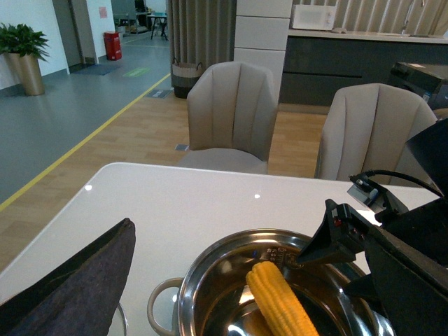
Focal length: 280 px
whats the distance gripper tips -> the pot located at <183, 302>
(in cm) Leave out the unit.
26.2
